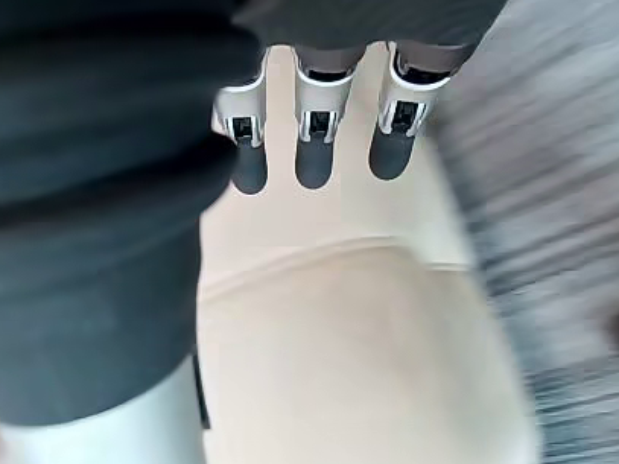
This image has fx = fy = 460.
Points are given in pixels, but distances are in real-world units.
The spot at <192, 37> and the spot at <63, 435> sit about 5.4cm from each other.
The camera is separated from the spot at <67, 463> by 6.2cm.
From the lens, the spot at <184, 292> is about 6.6cm away.
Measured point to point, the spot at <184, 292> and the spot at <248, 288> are 24.9cm apart.
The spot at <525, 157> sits 57.9cm from the camera.
